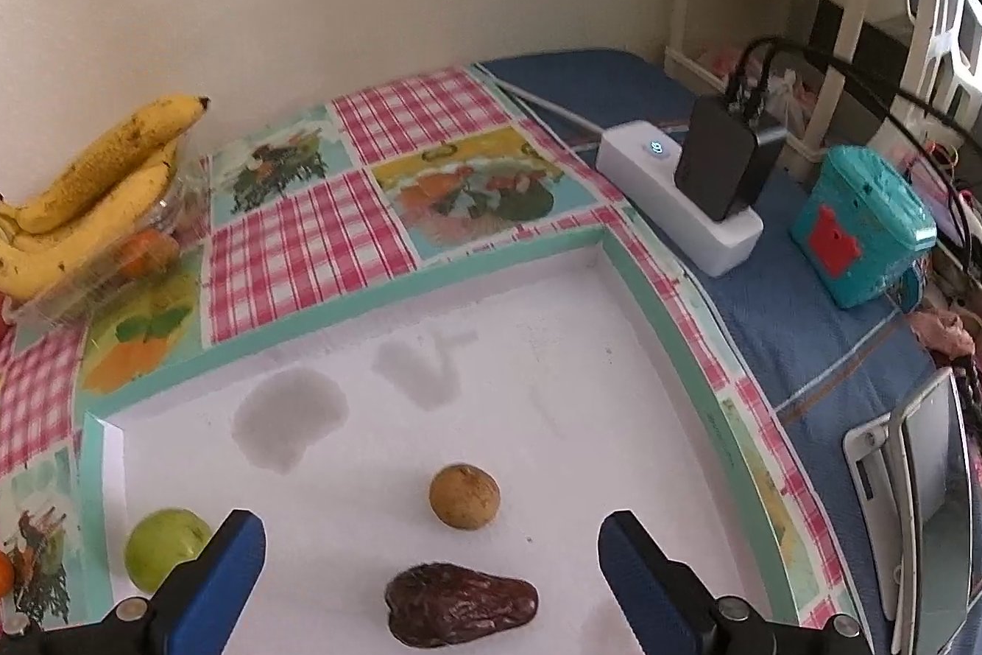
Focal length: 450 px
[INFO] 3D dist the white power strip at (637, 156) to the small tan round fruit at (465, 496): 226 mm
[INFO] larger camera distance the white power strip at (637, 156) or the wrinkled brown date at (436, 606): the white power strip
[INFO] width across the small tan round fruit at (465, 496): 26 mm
